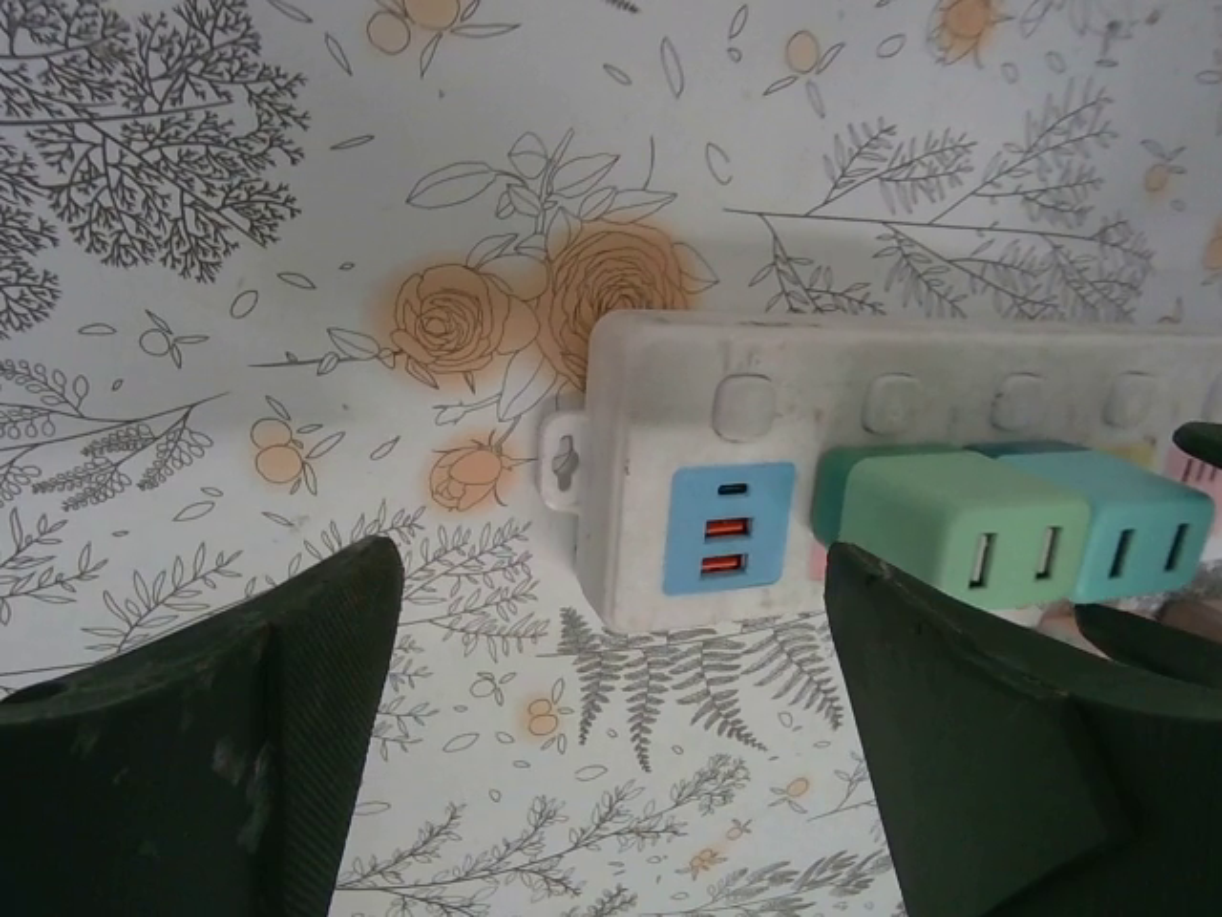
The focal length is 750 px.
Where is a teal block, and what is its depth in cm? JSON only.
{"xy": [927, 511], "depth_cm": 15.4}
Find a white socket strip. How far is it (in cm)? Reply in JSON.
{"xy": [690, 390], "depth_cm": 17.1}
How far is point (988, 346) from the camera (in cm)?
19.4
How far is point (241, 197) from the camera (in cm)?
15.7
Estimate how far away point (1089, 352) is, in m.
0.205
